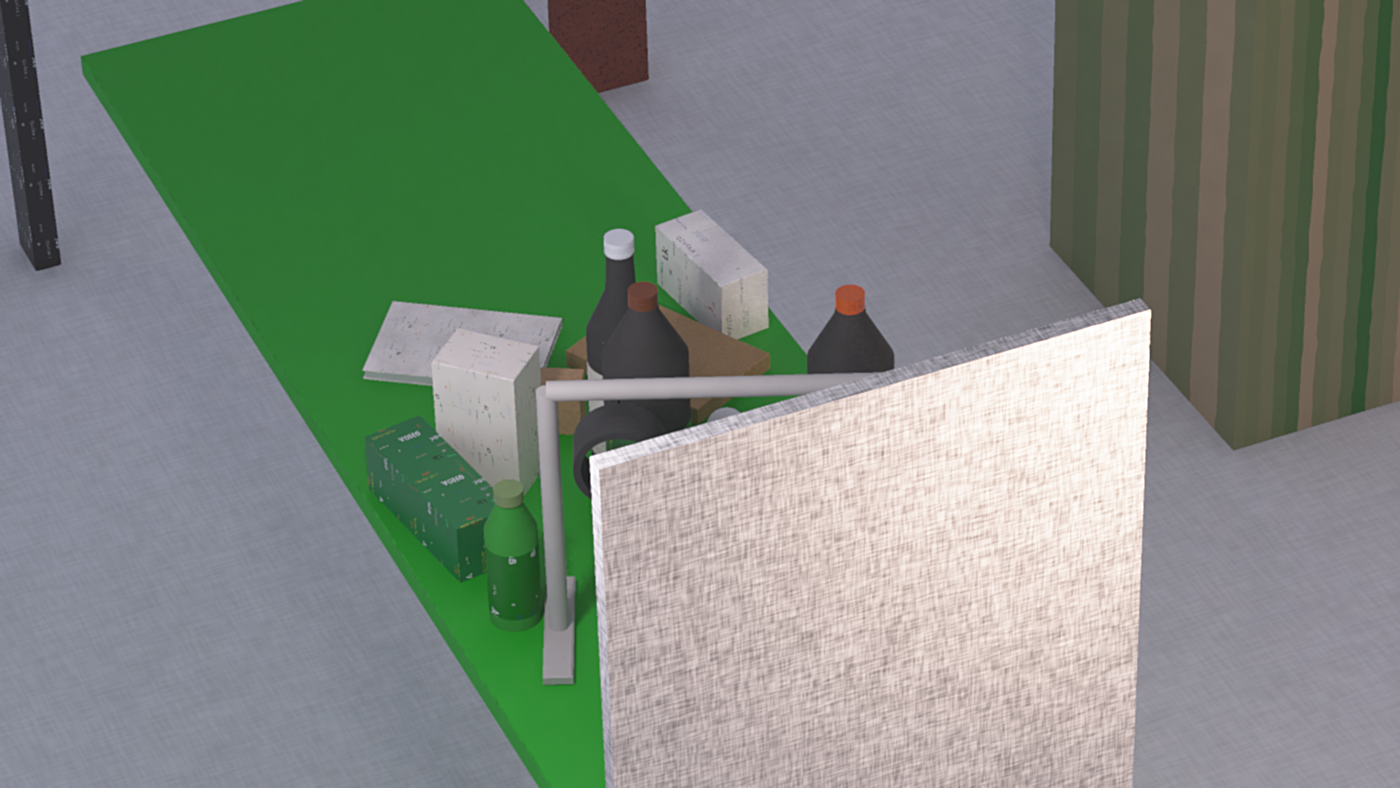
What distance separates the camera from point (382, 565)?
6.384 meters

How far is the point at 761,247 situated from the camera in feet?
22.834

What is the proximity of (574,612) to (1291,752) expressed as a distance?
1507 millimetres

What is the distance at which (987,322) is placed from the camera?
6796 mm

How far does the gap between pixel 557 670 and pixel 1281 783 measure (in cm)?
152.8

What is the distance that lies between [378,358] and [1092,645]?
1.000m

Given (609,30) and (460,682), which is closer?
(460,682)

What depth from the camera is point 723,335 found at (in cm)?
518.3

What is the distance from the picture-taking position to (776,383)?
462.0cm

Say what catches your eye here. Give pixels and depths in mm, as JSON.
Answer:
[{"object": "bottle", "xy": [512, 560], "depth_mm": 4763}]

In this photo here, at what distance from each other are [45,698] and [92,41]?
159.3 cm

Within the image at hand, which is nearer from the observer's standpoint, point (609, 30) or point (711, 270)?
point (711, 270)

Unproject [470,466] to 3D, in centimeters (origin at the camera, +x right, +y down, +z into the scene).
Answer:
(-23.7, 7.5, 492.5)

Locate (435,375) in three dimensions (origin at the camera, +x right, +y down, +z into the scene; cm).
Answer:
(-27.3, -1.9, 493.5)

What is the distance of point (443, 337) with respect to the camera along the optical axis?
521.0 centimetres

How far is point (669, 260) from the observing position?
206.77 inches

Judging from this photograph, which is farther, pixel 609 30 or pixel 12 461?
pixel 609 30

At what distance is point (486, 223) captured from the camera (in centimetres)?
540.5
